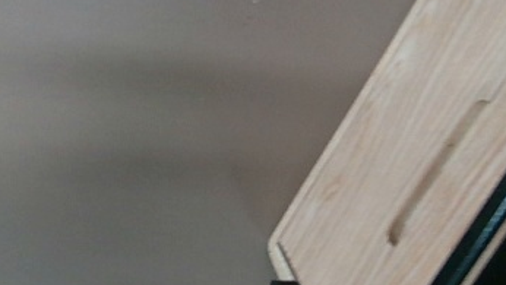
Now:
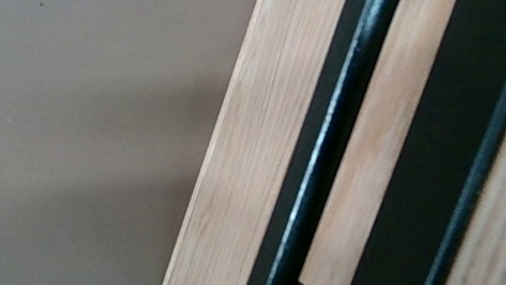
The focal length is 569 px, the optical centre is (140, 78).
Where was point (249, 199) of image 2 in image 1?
[387, 181]
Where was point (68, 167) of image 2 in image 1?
[232, 138]
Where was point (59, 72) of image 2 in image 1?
[243, 73]
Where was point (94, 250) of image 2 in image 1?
[234, 199]
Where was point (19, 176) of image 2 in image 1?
[198, 139]
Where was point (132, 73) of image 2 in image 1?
[291, 82]
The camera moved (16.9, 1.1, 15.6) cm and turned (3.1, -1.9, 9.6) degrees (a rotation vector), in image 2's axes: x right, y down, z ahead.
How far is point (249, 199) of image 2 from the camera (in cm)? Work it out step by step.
Match in image 1: (387, 181)
Lens distortion: small
Without the rotation = (387, 181) rotated by (-3.1, 1.9, -9.6) degrees = (429, 169)
Shift in x = 429 - 249 = 180 px
Pixels from centre = 429 - 140 = 289 px
Depth = (focal length × move right - pixels from centre × move ahead) / shift = (569 × 16.9 - 289 × 15.6) / 180 = (9616.1 - 4508.4) / 180 = 5107.7 / 180 = 28.4 cm
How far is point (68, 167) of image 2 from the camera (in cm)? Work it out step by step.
Match in image 1: (232, 138)
Lens distortion: small
Without the rotation = (232, 138) rotated by (-3.1, 1.9, -9.6) degrees = (264, 152)
Shift in x = 264 - 68 = 196 px
Pixels from centre = 264 - 140 = 124 px
Depth = (focal length × move right - pixels from centre × move ahead) / shift = (569 × 16.9 - 124 × 15.6) / 196 = (9616.1 - 1934.4) / 196 = 7681.7 / 196 = 39.2 cm
